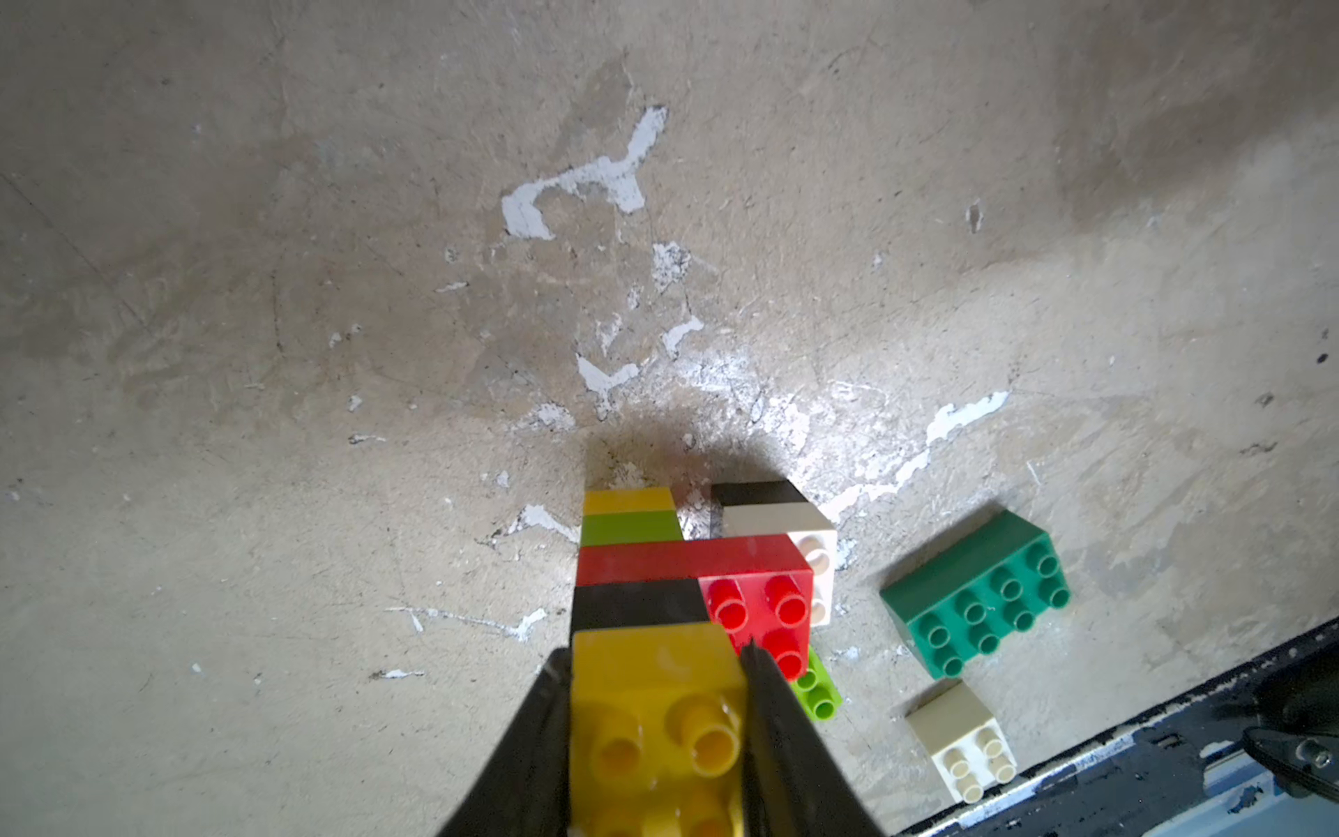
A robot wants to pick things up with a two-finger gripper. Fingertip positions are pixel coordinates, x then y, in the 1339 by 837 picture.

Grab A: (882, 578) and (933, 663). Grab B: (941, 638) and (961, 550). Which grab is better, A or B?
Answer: A

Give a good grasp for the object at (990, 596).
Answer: [[935, 686], [969, 494]]

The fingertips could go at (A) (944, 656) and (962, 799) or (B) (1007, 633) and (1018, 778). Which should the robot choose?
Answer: A

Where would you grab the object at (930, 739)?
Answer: [[902, 762], [1003, 702]]

